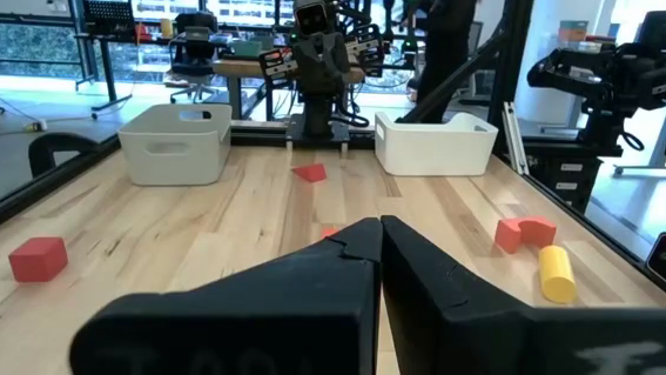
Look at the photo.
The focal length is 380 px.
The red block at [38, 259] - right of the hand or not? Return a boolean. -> false
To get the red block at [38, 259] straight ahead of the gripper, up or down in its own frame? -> down
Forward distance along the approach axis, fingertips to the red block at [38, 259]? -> 20.0 cm
